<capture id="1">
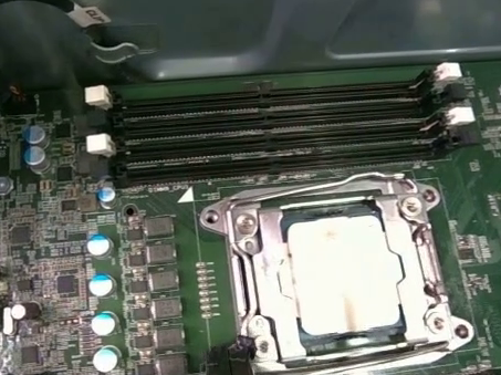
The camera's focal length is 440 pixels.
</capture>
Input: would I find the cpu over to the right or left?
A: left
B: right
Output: B
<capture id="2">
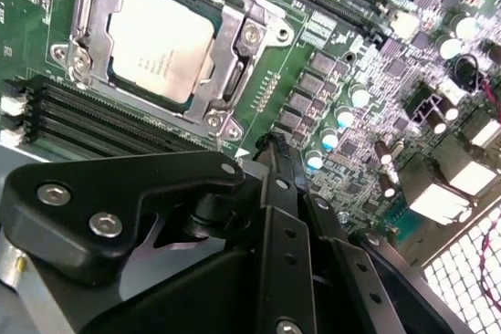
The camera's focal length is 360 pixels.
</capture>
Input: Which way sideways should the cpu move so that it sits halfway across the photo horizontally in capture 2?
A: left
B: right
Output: B
